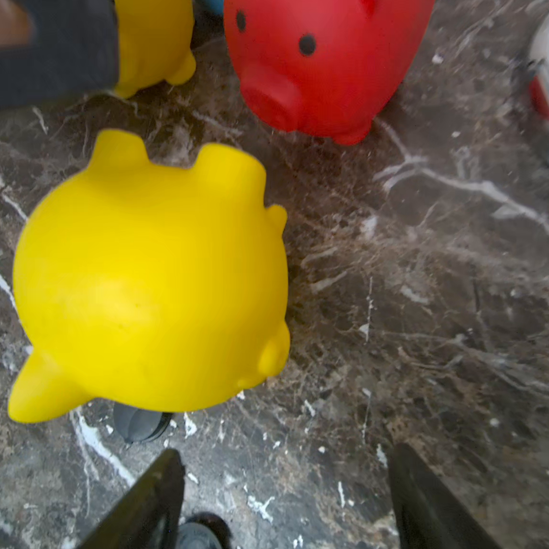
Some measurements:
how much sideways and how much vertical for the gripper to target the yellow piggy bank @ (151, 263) Move 4.4 cm left and 4.7 cm up to align with the yellow piggy bank @ (151, 263).
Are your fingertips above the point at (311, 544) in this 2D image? Yes.
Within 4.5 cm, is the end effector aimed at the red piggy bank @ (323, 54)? no
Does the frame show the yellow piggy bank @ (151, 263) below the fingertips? No.
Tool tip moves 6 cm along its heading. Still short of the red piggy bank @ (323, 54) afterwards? yes
